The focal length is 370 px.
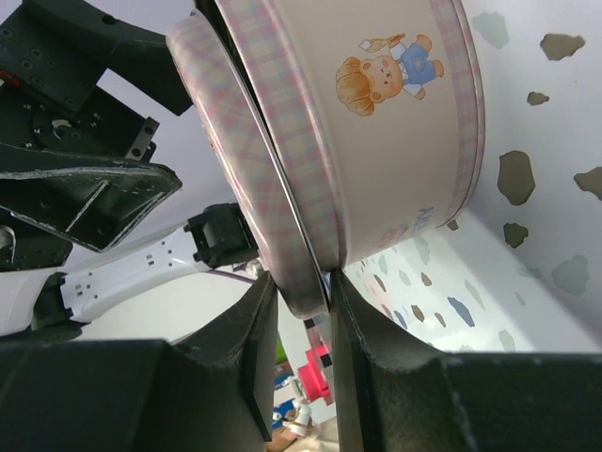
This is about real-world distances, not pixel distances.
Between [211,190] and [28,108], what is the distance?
66.6 cm

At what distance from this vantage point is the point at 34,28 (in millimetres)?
206

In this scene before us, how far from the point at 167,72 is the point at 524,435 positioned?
0.24 meters

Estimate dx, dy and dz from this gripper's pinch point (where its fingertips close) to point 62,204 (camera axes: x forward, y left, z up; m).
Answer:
(0.041, 0.126, 0.032)

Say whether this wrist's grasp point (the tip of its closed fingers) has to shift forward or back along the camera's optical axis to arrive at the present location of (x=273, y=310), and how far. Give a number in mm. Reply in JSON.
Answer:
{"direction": "back", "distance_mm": 36}

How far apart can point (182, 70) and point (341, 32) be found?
0.05 meters

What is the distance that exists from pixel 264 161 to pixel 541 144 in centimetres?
7.6

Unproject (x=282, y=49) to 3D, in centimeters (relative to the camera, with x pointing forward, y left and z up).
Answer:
(9.7, 0.7, 4.8)

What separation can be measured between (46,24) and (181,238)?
34.0 centimetres

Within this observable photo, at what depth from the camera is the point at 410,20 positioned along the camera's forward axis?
106mm

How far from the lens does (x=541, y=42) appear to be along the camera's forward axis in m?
0.09

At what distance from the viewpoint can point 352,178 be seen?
0.11m

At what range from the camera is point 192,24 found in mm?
108

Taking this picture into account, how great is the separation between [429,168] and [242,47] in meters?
0.07

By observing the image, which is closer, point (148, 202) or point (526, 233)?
point (526, 233)

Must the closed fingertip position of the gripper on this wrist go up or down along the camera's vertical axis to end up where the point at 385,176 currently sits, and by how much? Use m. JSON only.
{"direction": "up", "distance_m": 0.035}

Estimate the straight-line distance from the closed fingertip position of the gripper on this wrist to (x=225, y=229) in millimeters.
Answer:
389

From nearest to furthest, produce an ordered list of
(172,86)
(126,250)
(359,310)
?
(359,310) → (172,86) → (126,250)

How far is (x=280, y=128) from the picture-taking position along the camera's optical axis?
100mm

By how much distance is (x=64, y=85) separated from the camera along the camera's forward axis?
21.5cm

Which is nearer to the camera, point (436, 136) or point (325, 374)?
point (436, 136)

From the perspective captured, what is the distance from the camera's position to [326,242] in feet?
0.40

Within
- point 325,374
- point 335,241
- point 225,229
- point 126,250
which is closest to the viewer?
point 335,241

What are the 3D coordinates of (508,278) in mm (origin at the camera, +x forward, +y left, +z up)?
(136, -74, -17)

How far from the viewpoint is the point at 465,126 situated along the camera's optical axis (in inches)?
4.52

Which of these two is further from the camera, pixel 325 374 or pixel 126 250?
pixel 325 374

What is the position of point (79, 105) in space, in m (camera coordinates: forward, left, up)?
(0.220, 0.138, 0.076)
